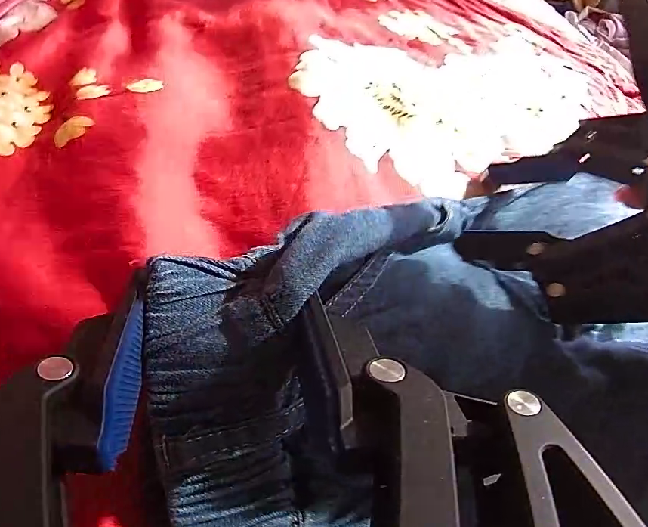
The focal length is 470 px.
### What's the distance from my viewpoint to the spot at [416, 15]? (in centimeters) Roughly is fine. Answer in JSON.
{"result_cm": 43}

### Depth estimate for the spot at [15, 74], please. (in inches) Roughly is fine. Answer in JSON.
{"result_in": 8}

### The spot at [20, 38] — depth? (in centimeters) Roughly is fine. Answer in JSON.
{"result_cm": 22}

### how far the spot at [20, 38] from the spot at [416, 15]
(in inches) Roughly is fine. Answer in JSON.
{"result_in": 15}

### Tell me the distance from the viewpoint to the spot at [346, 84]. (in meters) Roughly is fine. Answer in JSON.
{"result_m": 0.26}

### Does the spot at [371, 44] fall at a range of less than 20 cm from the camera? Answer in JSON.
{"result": false}

